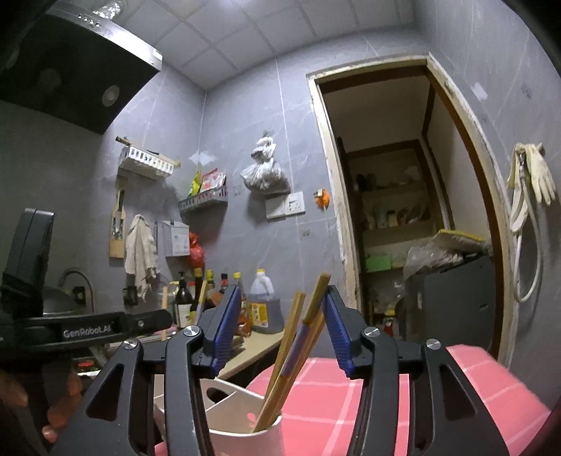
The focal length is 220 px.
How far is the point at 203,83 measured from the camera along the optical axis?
1.233 m

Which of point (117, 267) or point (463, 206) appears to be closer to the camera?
point (117, 267)

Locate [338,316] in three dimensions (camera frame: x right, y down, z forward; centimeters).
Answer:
(3.1, 4.2, 10.2)

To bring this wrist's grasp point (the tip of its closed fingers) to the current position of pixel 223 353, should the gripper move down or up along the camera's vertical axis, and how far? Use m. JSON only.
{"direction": "down", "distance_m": 0.019}

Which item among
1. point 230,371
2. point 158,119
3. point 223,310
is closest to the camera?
point 223,310

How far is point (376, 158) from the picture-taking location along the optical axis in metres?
1.981

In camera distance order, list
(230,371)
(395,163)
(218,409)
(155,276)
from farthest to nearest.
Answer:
(395,163)
(155,276)
(230,371)
(218,409)

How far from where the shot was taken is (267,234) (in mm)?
915

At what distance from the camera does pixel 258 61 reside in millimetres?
1112

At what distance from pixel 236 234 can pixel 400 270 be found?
152.7cm

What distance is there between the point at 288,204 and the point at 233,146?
49.1cm

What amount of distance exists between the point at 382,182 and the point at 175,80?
2000 mm

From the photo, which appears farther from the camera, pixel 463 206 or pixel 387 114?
pixel 387 114

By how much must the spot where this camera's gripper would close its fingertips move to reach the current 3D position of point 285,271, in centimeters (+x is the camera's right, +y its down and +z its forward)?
(2.9, 11.3, 72.6)

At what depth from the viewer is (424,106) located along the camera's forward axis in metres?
1.263

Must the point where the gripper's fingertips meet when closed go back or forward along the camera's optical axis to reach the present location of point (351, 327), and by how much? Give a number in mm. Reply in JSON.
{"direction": "back", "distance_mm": 38}

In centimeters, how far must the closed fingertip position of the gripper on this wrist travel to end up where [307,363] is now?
39.8

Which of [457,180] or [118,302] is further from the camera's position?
[457,180]

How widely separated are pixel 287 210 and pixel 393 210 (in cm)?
145.9

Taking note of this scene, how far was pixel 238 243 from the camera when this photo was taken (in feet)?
3.188

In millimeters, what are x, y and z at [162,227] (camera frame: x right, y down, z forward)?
(-548, -30, 916)

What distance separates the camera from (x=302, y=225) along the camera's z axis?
2.797 feet

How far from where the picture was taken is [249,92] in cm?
110.2

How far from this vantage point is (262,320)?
762mm

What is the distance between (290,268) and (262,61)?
134.1 cm

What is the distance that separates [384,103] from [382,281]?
1.581 m

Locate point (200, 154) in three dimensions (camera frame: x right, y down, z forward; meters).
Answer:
(-0.474, -0.482, 1.188)
